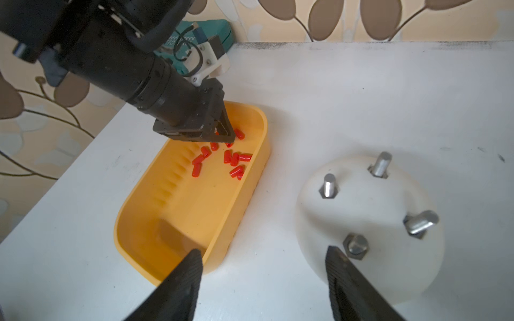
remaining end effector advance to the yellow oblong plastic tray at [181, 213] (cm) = 17.0
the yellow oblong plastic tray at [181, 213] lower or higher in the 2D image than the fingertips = higher
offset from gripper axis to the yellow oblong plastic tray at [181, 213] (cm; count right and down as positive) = [-13.9, 12.9]
